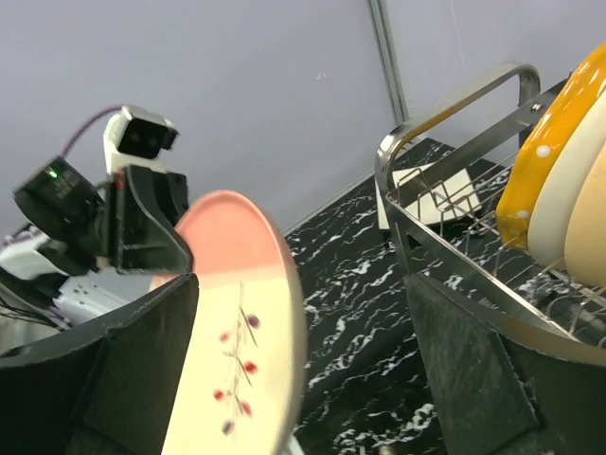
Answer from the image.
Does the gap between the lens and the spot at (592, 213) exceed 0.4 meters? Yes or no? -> No.
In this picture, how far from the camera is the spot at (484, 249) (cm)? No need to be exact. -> Close to 72 centimeters.
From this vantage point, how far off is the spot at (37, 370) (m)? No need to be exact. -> Somewhere near 0.06 meters.
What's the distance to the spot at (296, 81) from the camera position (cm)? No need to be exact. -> About 87 centimeters.
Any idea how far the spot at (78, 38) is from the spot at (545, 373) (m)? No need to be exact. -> About 0.82 meters.
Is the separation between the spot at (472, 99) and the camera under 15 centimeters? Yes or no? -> No.
